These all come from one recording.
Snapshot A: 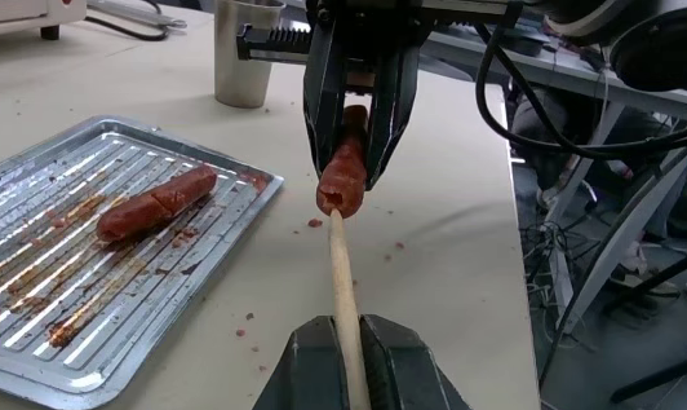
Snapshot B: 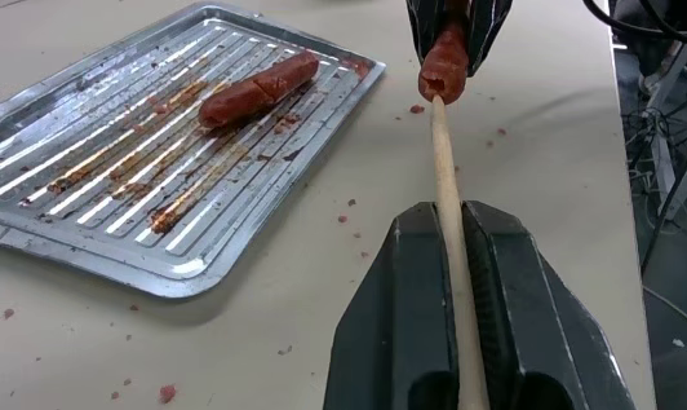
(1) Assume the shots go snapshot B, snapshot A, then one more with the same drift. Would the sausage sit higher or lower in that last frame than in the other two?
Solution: lower
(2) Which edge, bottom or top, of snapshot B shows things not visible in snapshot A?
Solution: bottom
